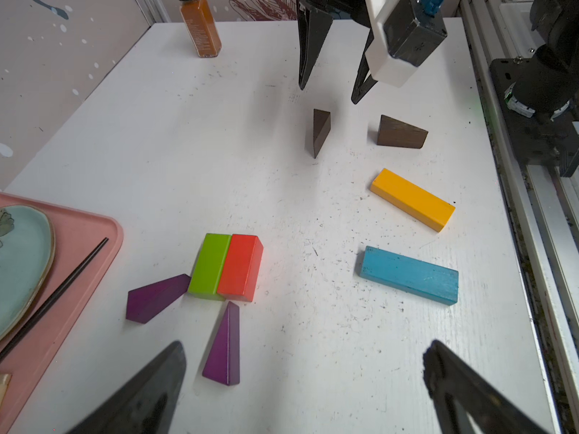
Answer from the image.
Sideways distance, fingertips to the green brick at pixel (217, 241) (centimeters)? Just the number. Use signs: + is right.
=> -9.3
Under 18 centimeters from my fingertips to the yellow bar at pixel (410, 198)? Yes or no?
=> no
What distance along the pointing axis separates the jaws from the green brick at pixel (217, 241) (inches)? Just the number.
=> 6.3
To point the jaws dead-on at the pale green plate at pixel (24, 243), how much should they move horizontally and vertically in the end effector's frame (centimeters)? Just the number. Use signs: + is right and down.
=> [-35.4, 8.5]
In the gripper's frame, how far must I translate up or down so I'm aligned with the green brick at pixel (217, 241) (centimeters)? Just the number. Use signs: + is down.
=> 5.7
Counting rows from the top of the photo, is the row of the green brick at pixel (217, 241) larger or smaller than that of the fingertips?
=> smaller
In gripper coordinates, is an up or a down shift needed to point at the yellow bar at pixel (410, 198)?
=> down
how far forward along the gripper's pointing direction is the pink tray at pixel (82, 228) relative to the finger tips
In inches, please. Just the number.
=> 8.5
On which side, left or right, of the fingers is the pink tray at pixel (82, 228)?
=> left
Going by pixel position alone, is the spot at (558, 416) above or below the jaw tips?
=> below
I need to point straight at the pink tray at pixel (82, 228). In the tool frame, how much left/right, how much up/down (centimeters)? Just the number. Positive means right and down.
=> [-29.3, 7.6]
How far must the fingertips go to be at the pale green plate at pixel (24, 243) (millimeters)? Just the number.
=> 414
